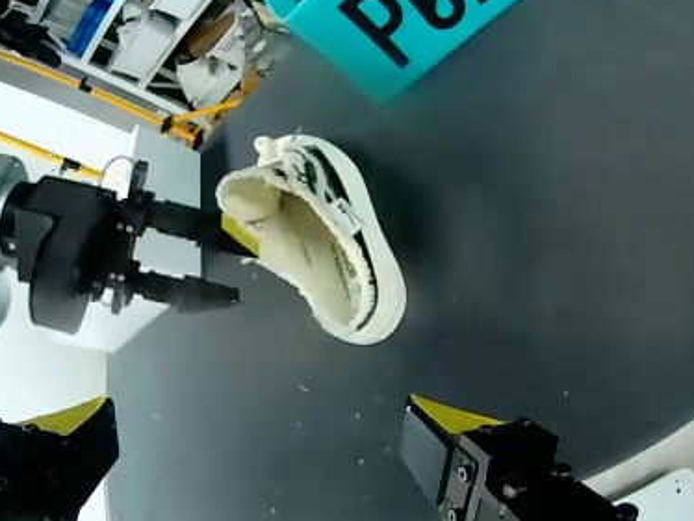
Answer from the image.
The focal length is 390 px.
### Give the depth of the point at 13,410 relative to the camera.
40.5 in

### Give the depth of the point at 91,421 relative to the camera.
3.3 in

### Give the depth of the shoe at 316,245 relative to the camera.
15.2 in

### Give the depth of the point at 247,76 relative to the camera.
83.0 in

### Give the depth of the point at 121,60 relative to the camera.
72.4 in

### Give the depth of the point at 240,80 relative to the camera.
89.0 in

